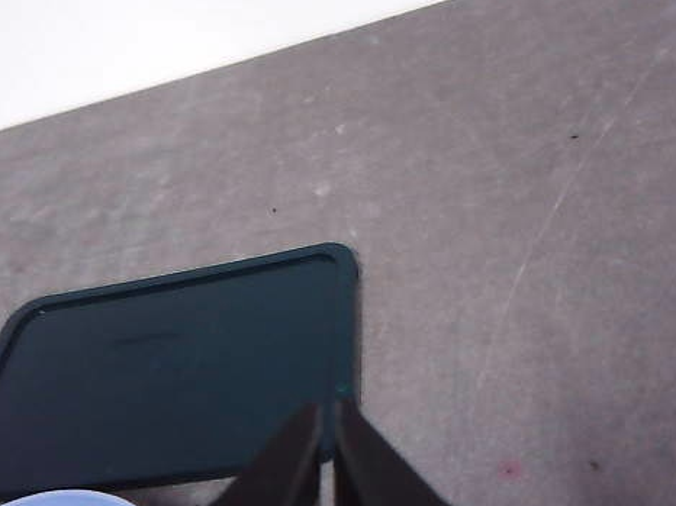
Seen from the camera, which is farther off, the surface at (588, 416) or the surface at (25, 480)?
The surface at (25, 480).
Estimate the extra distance from the camera to the surface at (309, 137) compared with the surface at (514, 444). Answer in inches.
10.1 inches.
Distance of the surface at (296, 215) from the lens, in inches?
19.4 inches.
Along the viewing direction, how far away is the surface at (67, 274), in inches?
20.4 inches.
